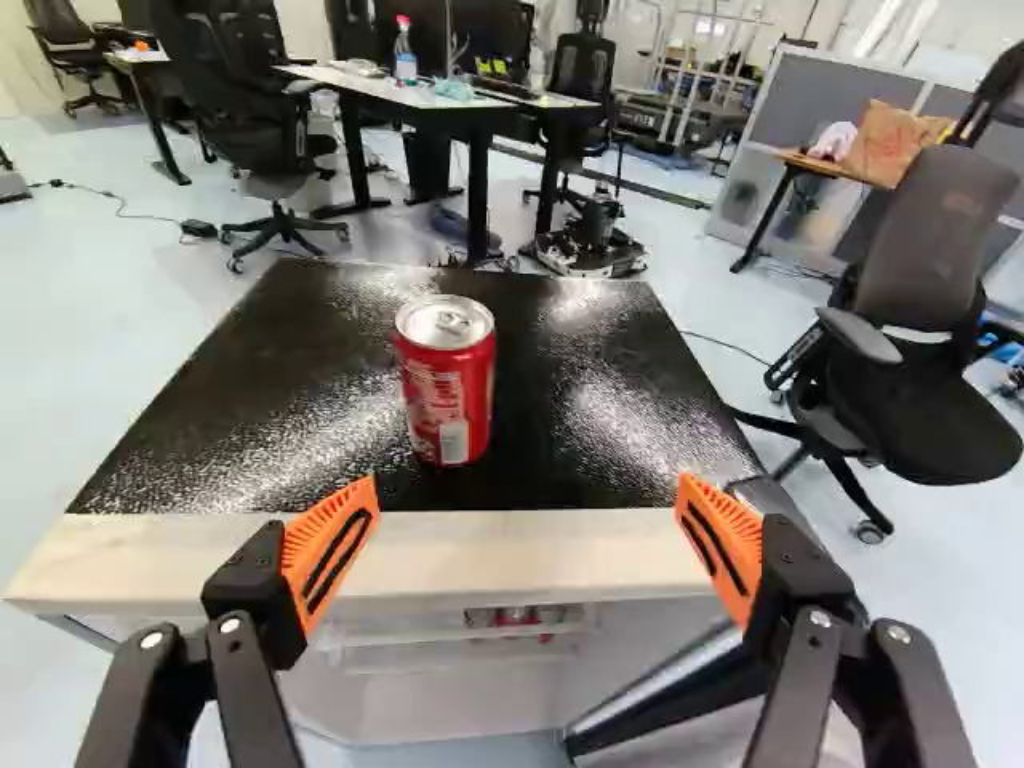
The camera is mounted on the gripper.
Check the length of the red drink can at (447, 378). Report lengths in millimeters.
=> Around 112 millimeters
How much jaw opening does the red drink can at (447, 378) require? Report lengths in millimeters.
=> Around 56 millimeters
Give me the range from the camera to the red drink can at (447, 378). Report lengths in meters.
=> Around 0.211 meters
